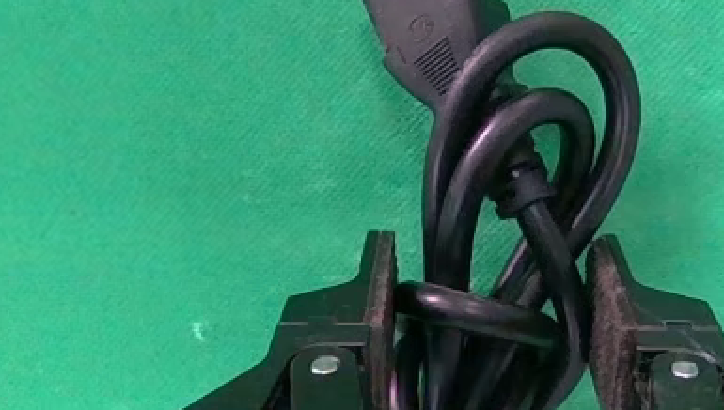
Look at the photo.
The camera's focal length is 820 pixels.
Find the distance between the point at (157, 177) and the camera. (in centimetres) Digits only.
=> 19.0
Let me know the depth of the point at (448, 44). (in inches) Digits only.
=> 5.9
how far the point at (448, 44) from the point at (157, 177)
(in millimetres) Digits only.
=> 76
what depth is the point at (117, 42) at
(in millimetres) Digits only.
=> 187
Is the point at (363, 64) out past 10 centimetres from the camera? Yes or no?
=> yes
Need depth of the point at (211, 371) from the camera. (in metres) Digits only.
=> 0.194
